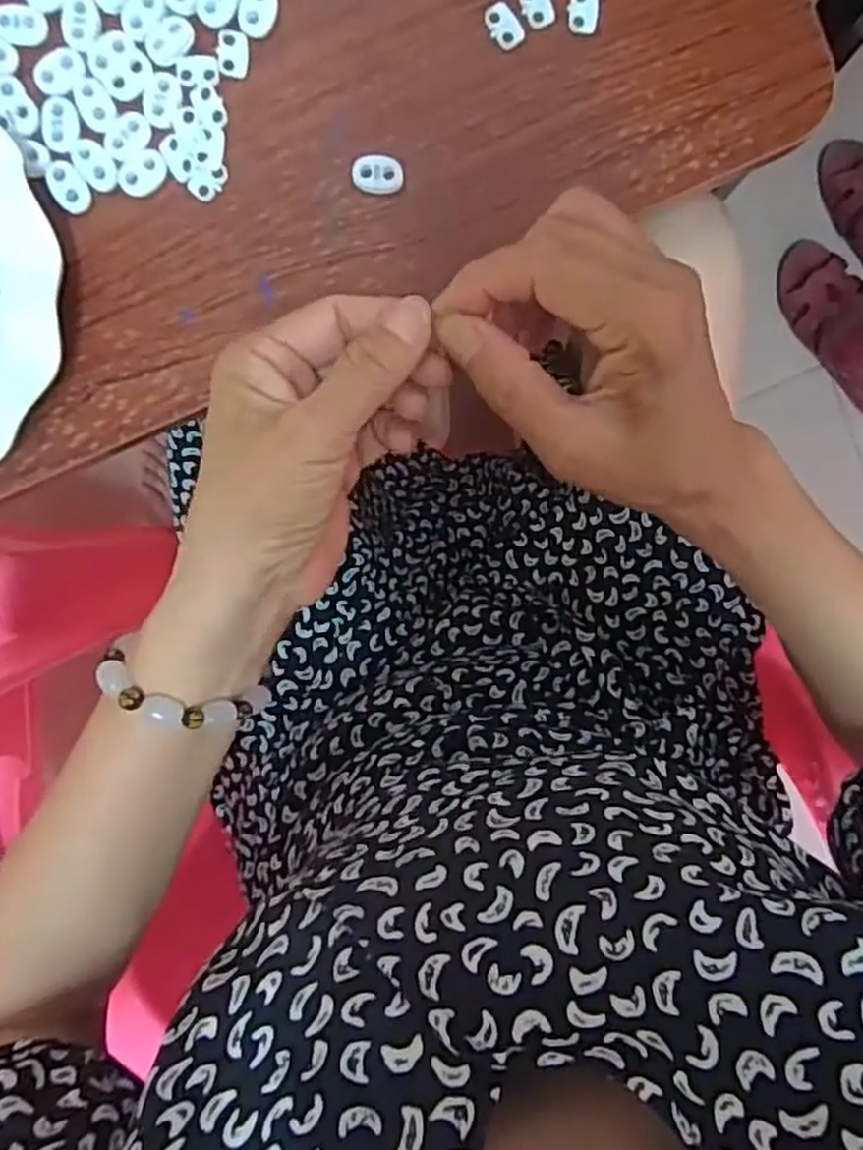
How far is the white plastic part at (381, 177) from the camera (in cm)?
35.2
